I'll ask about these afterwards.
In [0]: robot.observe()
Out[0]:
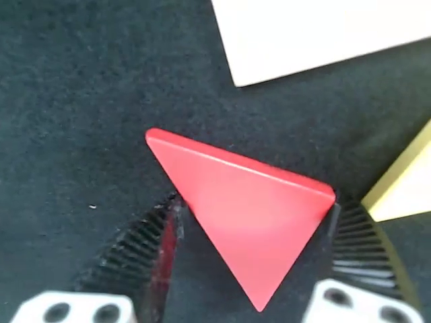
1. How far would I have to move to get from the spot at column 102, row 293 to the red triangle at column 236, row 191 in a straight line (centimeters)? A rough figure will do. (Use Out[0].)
6
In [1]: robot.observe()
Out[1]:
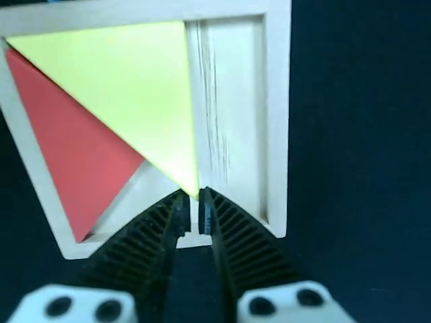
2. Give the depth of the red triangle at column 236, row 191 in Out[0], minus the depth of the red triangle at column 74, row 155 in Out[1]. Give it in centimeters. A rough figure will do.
-3
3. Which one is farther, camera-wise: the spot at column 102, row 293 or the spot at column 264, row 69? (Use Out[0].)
spot at column 264, row 69
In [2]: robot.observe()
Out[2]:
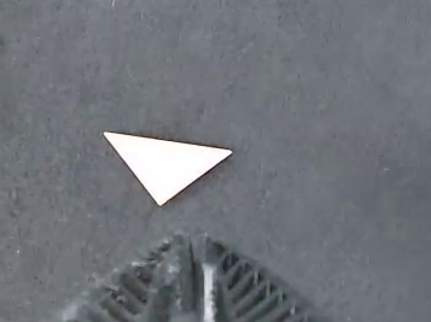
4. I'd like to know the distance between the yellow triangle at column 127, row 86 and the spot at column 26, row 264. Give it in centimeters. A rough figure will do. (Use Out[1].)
13
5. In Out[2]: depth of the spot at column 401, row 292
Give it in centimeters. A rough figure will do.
24
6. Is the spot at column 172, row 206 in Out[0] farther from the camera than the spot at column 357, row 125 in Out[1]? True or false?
False.
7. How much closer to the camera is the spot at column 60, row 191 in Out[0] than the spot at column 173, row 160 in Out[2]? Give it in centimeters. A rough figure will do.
9
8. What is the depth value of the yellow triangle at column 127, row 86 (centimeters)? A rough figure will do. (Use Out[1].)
13
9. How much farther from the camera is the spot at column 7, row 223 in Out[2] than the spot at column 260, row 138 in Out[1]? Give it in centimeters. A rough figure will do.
6
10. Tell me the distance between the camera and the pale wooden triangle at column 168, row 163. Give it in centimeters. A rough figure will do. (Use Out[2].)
22
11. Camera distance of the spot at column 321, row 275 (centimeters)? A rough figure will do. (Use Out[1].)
21
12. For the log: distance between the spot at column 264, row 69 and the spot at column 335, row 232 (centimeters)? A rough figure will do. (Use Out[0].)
6
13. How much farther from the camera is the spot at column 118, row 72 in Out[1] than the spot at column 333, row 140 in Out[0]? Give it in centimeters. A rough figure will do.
2
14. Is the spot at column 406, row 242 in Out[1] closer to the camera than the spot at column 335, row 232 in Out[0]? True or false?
False.
